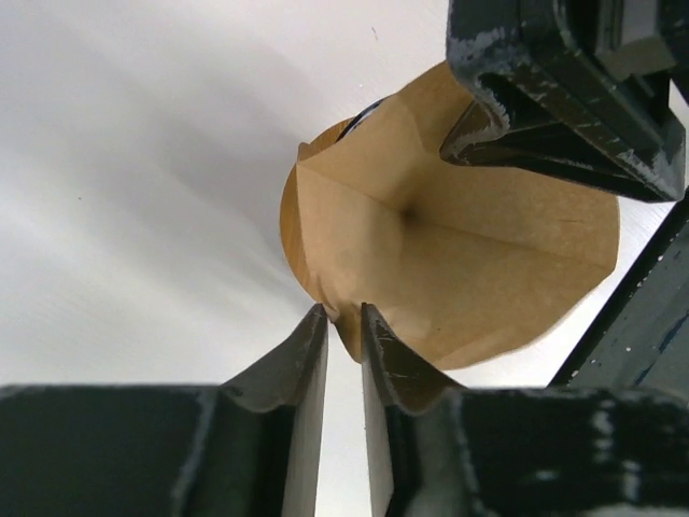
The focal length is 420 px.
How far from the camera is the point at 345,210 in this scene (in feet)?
0.522

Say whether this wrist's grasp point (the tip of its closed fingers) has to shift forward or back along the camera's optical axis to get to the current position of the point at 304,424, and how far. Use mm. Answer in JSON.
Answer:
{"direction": "back", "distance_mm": 81}

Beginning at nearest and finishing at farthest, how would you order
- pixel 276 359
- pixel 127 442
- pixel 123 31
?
pixel 127 442
pixel 276 359
pixel 123 31

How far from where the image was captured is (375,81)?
1.093 feet

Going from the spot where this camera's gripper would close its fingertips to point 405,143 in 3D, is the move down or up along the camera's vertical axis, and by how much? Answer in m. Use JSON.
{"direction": "up", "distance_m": 0.061}

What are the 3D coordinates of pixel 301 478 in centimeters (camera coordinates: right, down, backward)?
(-0.7, 3.5, -6.8)

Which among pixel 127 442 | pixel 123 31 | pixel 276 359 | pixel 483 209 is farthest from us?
pixel 123 31

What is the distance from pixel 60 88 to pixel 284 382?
1.063ft

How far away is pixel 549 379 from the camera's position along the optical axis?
385 millimetres

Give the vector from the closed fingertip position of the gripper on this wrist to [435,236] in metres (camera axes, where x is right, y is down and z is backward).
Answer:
(0.040, -0.029, -0.037)

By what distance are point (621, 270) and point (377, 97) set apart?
276 mm

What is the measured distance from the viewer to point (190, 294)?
0.323 meters

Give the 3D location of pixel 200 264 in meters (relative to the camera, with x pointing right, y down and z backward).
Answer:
(-0.113, 0.002, -0.323)

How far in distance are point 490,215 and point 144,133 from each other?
0.854 ft

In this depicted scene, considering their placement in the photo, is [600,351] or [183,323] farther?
[600,351]

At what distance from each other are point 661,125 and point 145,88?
0.318 m

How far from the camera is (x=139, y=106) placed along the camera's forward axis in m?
0.306

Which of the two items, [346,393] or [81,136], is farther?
[346,393]

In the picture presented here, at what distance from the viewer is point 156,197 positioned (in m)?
0.313

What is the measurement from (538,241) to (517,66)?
4.28 inches

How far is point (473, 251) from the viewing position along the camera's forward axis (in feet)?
0.565

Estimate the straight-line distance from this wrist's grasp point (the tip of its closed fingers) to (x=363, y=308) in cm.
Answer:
1.5

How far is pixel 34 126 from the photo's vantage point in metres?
0.295

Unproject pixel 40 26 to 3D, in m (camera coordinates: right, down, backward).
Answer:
(-0.214, -0.164, -0.290)

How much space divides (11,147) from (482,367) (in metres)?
0.405

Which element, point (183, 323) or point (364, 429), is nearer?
point (183, 323)

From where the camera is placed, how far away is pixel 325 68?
32.6 cm
